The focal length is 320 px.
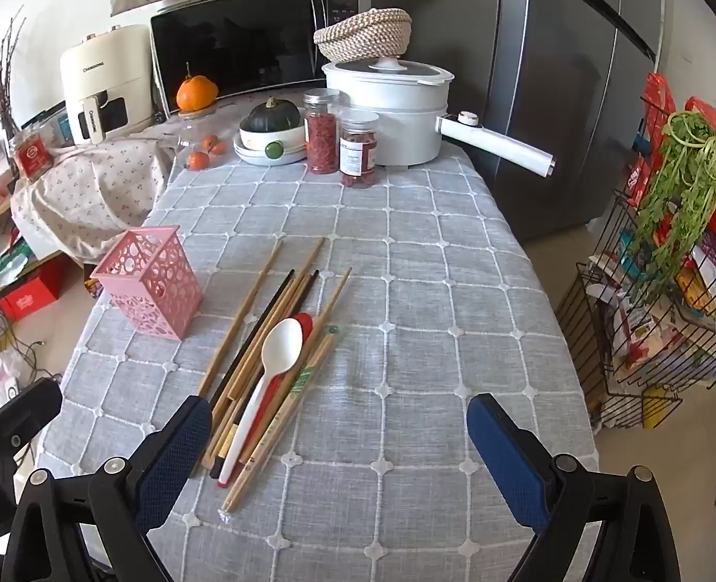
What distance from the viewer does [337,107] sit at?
1.467ft

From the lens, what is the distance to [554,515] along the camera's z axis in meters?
0.045

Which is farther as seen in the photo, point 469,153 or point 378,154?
point 469,153

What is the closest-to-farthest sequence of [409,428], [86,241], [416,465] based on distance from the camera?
[416,465]
[409,428]
[86,241]

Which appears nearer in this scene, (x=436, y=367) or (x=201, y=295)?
(x=436, y=367)

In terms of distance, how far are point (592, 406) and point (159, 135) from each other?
1.045 meters

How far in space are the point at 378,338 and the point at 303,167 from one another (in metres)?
0.375

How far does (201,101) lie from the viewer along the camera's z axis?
45.0 centimetres

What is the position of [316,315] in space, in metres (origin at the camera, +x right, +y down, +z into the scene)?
(-0.042, 0.025, 0.324)

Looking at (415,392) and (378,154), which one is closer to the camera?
(415,392)

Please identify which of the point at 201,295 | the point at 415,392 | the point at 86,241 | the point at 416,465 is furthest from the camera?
the point at 86,241

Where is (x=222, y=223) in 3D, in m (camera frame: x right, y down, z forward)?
(-0.197, -0.100, 0.427)

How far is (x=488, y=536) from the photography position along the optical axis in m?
0.175

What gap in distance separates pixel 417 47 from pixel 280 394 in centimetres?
83.8

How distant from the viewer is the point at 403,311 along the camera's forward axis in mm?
330

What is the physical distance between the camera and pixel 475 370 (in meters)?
0.282

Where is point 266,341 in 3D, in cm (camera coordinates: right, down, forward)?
(-8.3, 4.6, 27.9)

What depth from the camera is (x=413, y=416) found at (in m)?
0.252

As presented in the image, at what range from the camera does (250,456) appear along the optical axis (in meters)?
0.220

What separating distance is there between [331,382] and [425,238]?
0.773 feet

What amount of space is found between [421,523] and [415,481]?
35 mm

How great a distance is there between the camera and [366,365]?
28.7 centimetres

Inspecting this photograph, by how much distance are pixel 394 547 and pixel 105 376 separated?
0.329 metres
